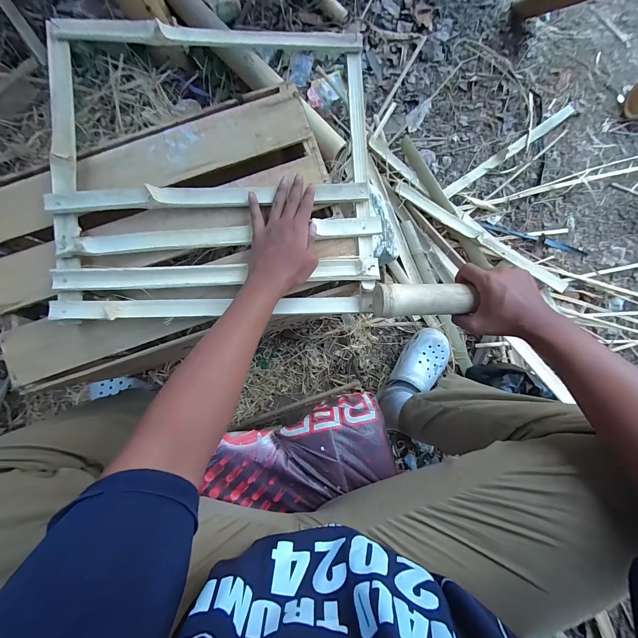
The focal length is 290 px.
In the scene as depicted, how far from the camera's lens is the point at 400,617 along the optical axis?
22.5 cm

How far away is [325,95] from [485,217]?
1.928 feet

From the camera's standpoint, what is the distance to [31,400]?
813 mm

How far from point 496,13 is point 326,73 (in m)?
0.52

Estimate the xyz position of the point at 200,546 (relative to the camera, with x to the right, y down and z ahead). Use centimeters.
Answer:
(-14.4, 27.6, 34.9)

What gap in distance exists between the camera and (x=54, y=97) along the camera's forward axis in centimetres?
45.5

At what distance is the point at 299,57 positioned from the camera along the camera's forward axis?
86.4 cm

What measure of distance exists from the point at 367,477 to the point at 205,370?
34.8 centimetres

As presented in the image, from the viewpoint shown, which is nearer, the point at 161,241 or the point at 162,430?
the point at 162,430

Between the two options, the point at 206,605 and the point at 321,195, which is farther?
the point at 321,195

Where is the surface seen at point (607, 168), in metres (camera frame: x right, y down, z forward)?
(0.789, -0.411, 0.785)

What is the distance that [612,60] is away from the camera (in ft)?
2.66

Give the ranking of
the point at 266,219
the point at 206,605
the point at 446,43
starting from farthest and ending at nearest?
1. the point at 446,43
2. the point at 266,219
3. the point at 206,605

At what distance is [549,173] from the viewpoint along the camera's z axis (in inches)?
31.29

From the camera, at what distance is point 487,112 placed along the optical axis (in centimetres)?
81.6

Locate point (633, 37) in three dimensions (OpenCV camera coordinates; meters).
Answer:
(0.898, -0.802, 0.819)

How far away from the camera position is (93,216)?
45.9cm

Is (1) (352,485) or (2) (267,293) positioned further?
(1) (352,485)

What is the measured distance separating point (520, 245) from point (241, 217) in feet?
2.44

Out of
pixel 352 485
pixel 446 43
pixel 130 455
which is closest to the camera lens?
pixel 130 455

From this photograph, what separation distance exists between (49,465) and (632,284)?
1280mm

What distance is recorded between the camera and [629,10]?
0.83 metres

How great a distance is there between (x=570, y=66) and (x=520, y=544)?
1.18m
